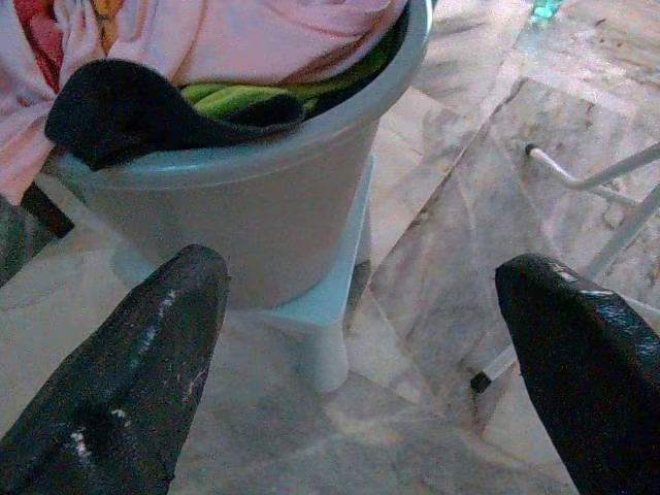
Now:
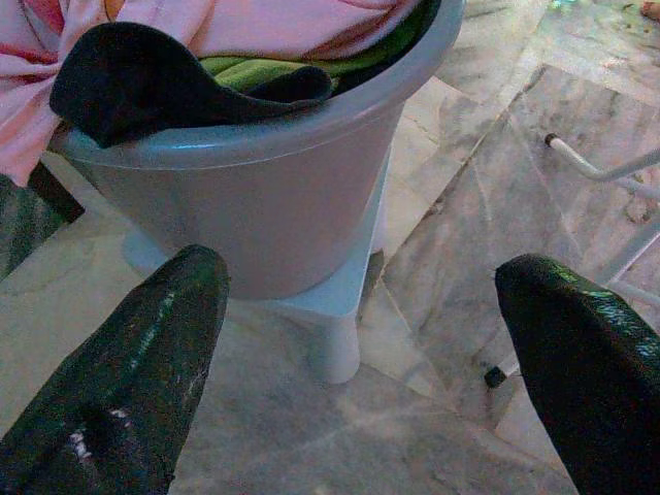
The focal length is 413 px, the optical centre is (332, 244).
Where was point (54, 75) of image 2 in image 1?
[49, 106]
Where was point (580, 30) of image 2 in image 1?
[556, 44]
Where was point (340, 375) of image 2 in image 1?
[329, 384]
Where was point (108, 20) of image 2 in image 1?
[103, 53]
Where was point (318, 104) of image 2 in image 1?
[293, 127]
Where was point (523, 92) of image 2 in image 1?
[503, 104]
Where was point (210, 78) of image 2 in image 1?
[191, 107]
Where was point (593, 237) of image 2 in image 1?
[573, 243]
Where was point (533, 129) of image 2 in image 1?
[514, 140]
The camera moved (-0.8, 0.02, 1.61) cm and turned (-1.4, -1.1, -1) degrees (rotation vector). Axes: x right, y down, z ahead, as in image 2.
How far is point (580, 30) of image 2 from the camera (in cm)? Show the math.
Same point in image 1: (556, 44)
Lens distortion: small
Corrected for the turn = (556, 44) rotated by (1.4, 1.1, 1) degrees = (573, 33)
Shift in x = 573 - 580 = -7 px, too small to triangulate
Depth ≈ 109.7 cm
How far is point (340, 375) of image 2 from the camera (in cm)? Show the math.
Same point in image 1: (329, 384)
Lens distortion: small
Corrected for the turn = (329, 384) rotated by (1.4, 1.1, 1) degrees = (335, 373)
Shift in x = 335 - 340 = -5 px, too small to triangulate
Depth ≈ 64.5 cm
